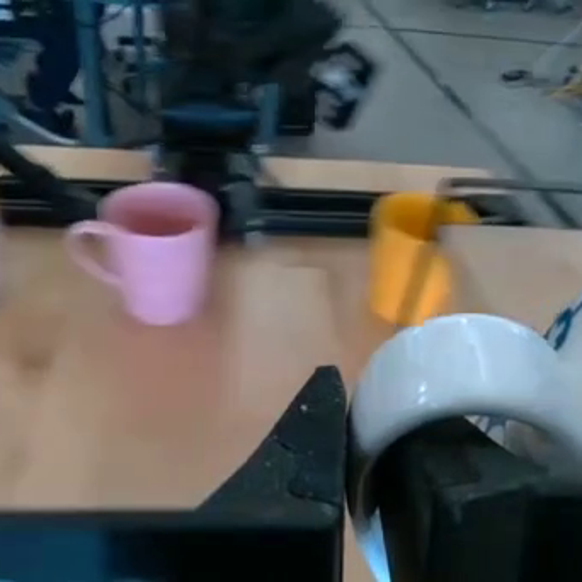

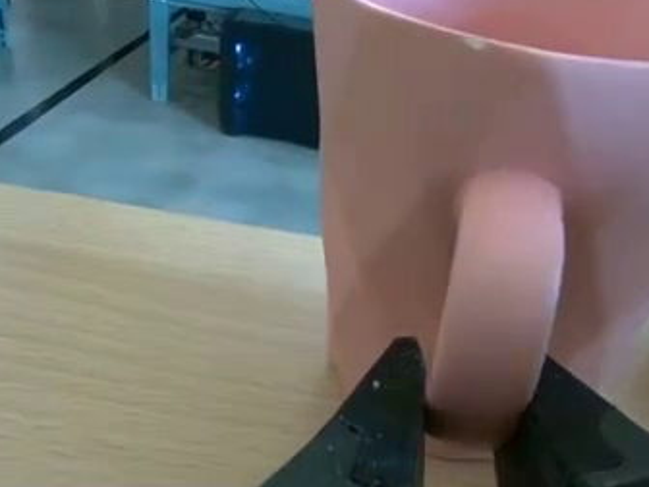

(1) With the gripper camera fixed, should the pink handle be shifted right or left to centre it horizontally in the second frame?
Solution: left
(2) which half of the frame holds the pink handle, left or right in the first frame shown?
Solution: left
